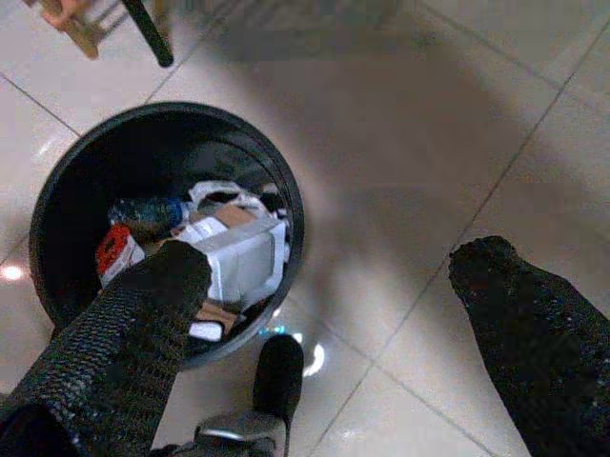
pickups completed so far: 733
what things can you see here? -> a round black bin with a plastic bottle, a white box and other trash in it, two dark gripper fingers and a shiny tiled floor.
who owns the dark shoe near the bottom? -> can't tell from the photo
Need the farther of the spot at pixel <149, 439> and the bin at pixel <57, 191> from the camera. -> bin at pixel <57, 191>
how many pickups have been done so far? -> 733 pickups
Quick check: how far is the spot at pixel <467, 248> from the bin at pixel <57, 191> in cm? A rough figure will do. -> 42
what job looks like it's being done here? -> probably throwing something away or picking through trash
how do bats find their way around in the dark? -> many bats use echolocation, making high-pitched calls and listening for the echoes.
